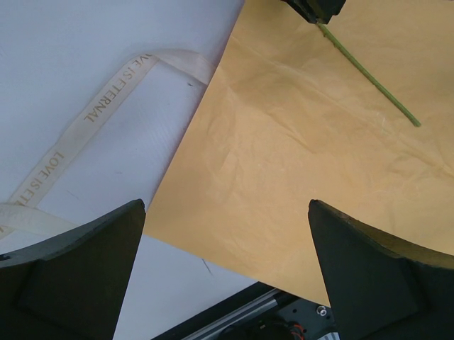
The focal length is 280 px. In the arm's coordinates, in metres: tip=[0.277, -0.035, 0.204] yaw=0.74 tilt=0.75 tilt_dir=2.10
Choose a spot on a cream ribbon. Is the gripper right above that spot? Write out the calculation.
Cream ribbon: pixel (19, 214)
Where the gripper would land: (199, 165)
Offset right in the image ≈ -0.196 m
Offset up in the image ≈ -0.050 m
Image right, in the arm's axes = (cos(yaw), sin(yaw)) = (cos(0.74), sin(0.74)) = (0.738, 0.674)
Image up, in the arm's axes = (-sin(yaw), cos(yaw)) = (-0.674, 0.738)
Move = offset right × image right + offset up × image up = -0.196 × (0.738, 0.674) + (-0.050) × (-0.674, 0.738) = (-0.111, -0.169) m
Goal = tip + move = (0.277, -0.035) + (-0.111, -0.169) = (0.166, -0.204) m
Distance to move = √((-0.111)² + (-0.169)²) = 0.202 m
Lined up (within 0.02 m)? 0.202 ≥ 0.02, so no
